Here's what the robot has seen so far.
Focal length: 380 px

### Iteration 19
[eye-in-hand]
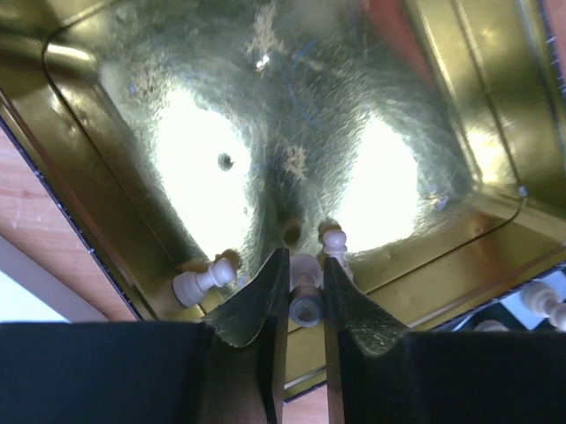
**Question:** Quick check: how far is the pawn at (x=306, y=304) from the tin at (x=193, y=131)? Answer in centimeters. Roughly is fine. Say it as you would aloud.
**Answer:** Ten centimetres


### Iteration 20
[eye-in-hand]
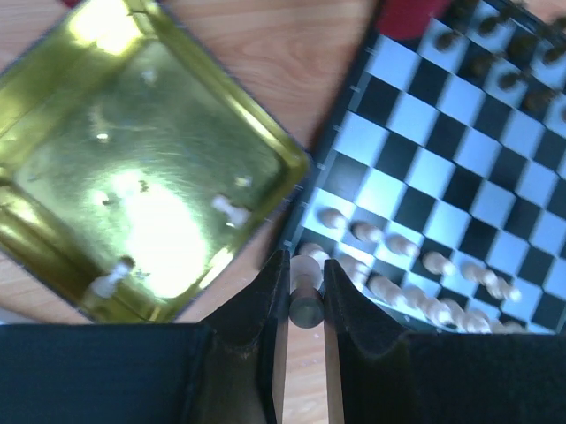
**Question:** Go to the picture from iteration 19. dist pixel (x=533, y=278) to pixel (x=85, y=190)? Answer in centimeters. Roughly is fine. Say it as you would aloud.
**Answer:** Seventeen centimetres

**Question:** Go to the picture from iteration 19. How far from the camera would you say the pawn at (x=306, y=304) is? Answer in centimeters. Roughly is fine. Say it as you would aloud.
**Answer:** Twelve centimetres

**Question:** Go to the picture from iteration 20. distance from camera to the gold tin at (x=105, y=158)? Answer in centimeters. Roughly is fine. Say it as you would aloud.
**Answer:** Twenty-nine centimetres

